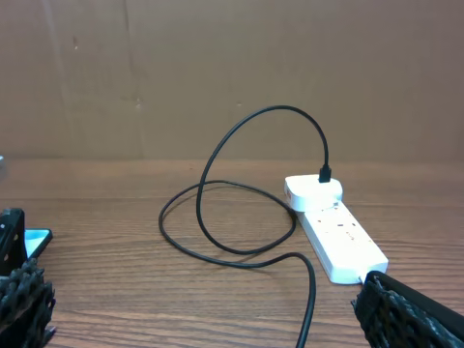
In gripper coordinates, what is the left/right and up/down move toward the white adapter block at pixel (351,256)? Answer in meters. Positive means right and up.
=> [0.148, -0.146]
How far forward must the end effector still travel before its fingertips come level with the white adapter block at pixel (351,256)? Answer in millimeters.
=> 192
